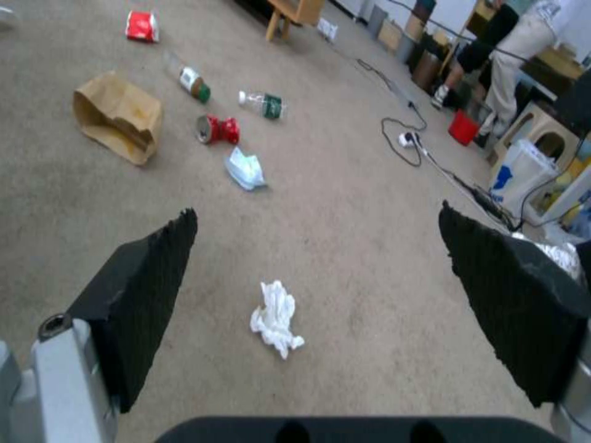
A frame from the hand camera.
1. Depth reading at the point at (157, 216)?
0.605 metres
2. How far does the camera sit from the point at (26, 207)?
0.494 metres
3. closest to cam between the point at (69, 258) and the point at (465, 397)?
the point at (69, 258)
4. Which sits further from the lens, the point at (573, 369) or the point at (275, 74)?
the point at (275, 74)
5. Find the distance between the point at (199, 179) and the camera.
0.728 metres
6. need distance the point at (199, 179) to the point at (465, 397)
0.741 metres
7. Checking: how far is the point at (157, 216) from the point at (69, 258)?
0.161 metres
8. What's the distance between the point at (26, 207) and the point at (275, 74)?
1.098 metres
